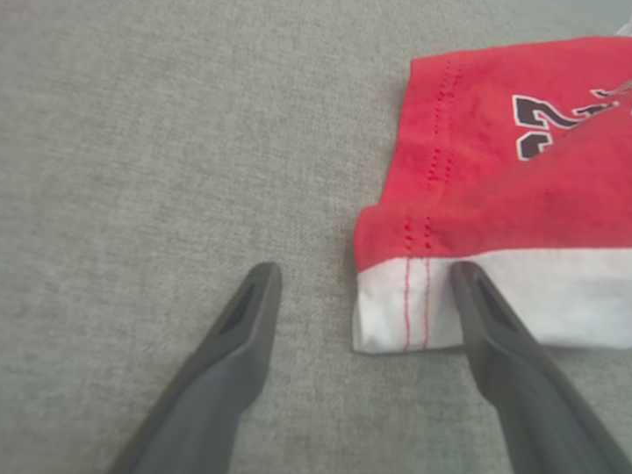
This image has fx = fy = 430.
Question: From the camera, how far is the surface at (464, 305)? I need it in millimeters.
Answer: 89 mm

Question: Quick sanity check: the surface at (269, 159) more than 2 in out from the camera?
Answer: yes

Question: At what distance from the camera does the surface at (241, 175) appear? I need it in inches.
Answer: 4.5 in

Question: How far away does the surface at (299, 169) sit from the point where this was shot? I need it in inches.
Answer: 4.7 in

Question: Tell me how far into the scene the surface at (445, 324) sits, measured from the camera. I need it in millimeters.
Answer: 101 mm

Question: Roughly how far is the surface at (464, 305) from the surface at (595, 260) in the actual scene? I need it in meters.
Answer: 0.033 m

